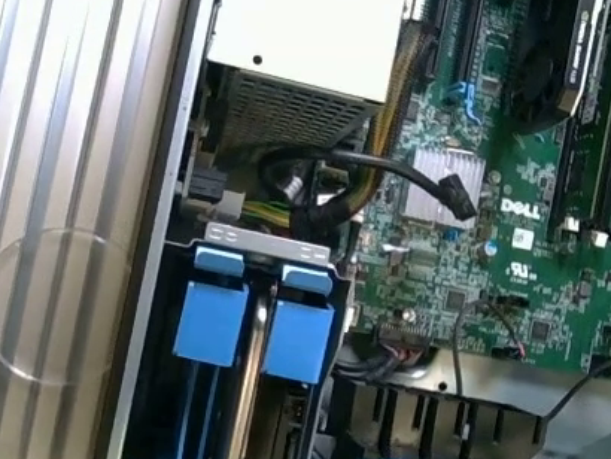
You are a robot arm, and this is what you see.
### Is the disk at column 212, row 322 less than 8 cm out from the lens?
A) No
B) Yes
A

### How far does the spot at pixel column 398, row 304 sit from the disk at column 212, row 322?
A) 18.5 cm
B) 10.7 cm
A

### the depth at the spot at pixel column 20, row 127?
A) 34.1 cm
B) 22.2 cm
A

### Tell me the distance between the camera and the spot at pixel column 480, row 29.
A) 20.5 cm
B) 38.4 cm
B

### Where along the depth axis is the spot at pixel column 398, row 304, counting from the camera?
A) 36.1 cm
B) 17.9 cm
A

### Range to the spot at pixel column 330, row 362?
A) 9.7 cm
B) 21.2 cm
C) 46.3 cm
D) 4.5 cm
B

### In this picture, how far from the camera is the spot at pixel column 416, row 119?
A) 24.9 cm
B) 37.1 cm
B

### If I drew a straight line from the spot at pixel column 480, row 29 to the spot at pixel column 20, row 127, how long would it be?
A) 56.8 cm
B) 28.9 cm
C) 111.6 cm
B

